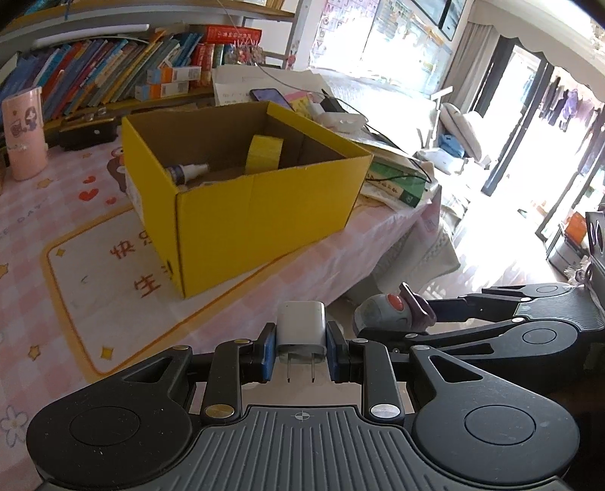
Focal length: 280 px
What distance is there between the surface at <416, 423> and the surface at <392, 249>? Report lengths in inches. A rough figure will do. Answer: The surface at <416, 423> and the surface at <392, 249> sit about 35 inches from each other.
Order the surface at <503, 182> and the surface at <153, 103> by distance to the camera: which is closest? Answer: Between the surface at <503, 182> and the surface at <153, 103>, the one more in the foreground is the surface at <153, 103>.
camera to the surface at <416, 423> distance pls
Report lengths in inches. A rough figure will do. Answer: The camera is separated from the surface at <416, 423> by 2 inches.
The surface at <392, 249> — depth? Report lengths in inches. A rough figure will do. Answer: The surface at <392, 249> lies at roughly 35 inches from the camera.
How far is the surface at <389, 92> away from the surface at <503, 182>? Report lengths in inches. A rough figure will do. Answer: The 3D distance between the surface at <389, 92> and the surface at <503, 182> comes to 110 inches.
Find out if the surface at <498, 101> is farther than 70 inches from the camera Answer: Yes.
